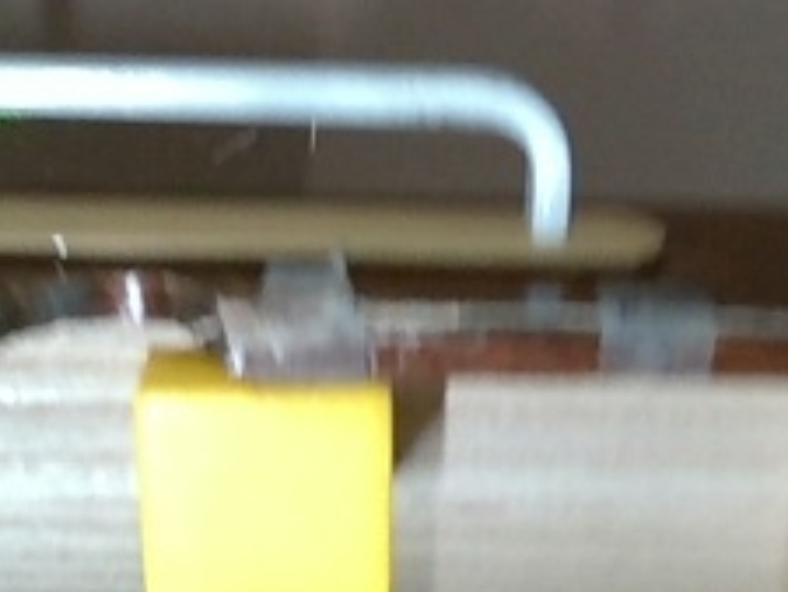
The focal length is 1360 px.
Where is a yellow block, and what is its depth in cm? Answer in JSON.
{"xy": [260, 471], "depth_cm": 26.3}
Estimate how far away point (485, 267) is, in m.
0.255
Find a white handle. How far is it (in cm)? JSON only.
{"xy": [64, 85], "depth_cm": 25.9}
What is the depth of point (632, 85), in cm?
41.8
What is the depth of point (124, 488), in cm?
31.7
